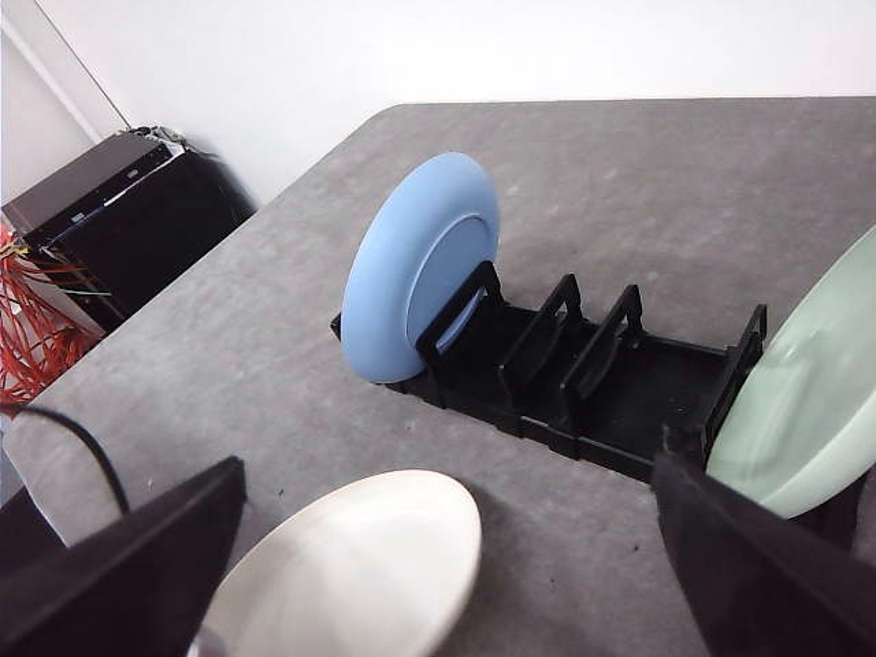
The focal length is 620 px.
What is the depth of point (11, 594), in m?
0.075
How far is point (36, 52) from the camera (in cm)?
186.7
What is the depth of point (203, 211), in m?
1.745
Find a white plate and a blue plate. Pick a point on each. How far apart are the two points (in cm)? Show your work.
White plate: pixel (366, 575), depth ~ 44.6 cm
Blue plate: pixel (433, 229), depth ~ 44.4 cm
Difference across the image ~ 25.3 cm
Depth difference = 44.6 - 44.4 = 0.2 cm
Straight-line distance = sqrt(difference across the image**2 + depth difference**2) = sqrt(25.3**2 + 0.2**2) = 25.3 cm
